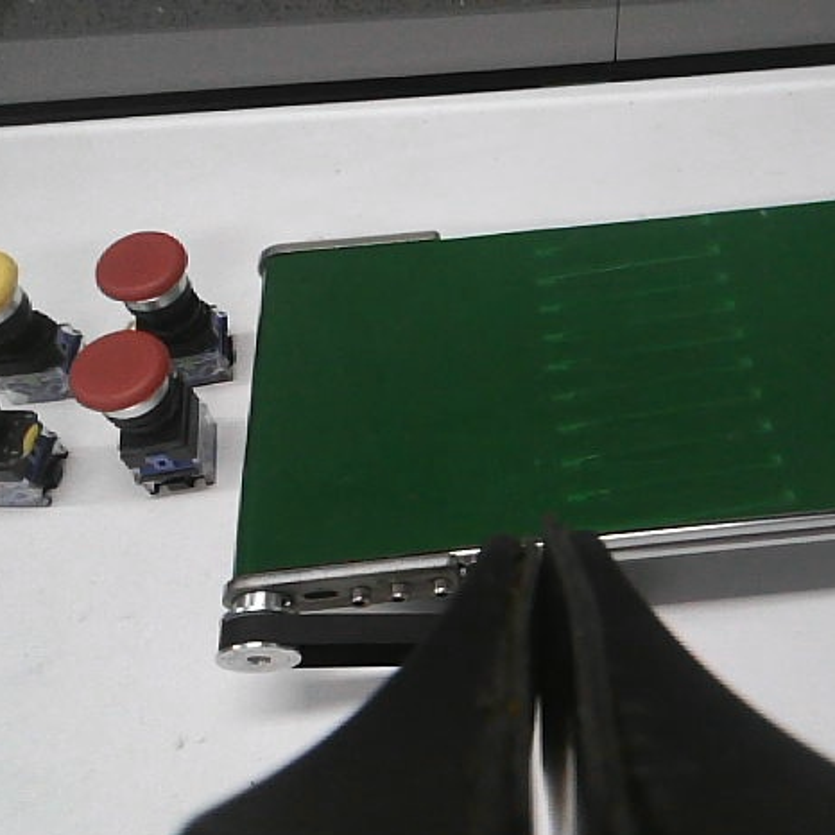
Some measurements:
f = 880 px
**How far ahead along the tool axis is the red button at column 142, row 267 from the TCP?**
277 millimeters

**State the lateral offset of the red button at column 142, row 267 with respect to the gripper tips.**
163 millimeters left

